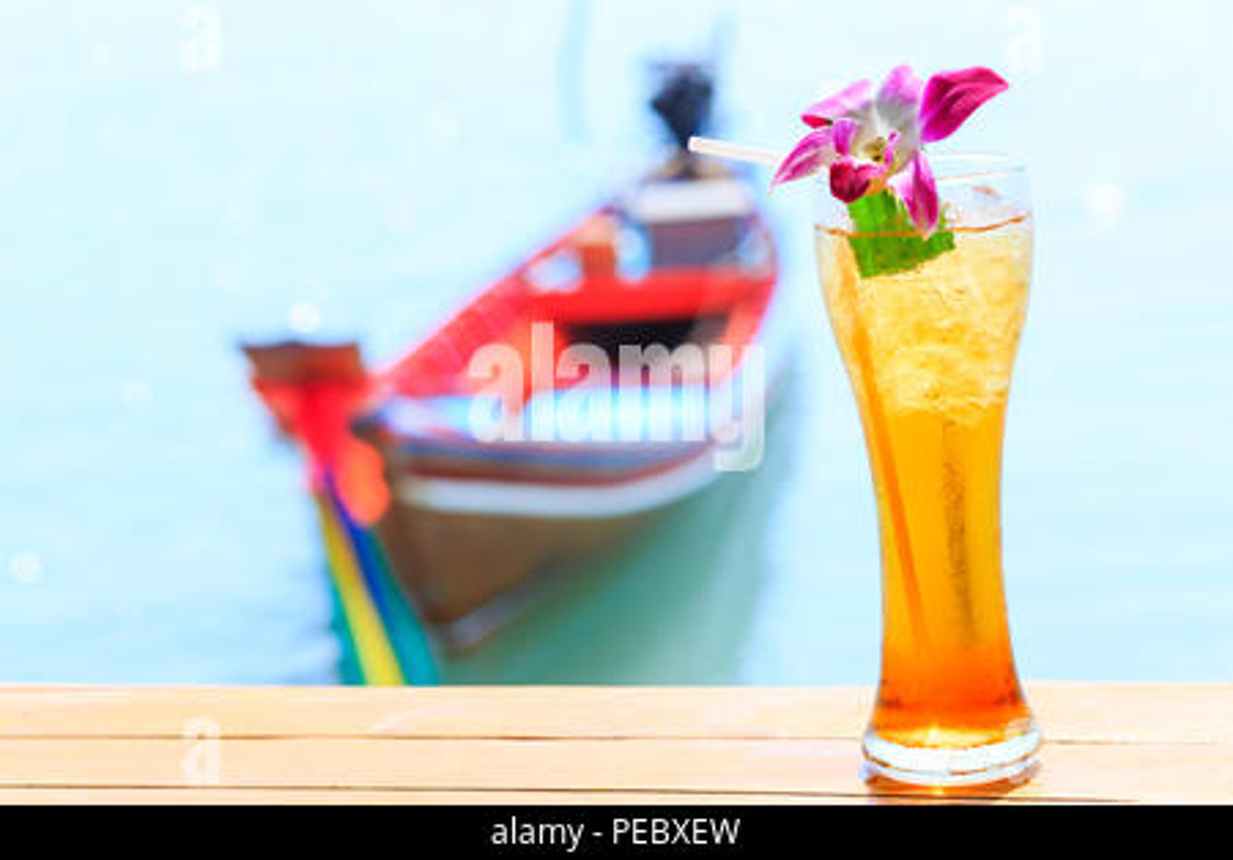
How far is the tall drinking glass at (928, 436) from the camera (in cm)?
135.2
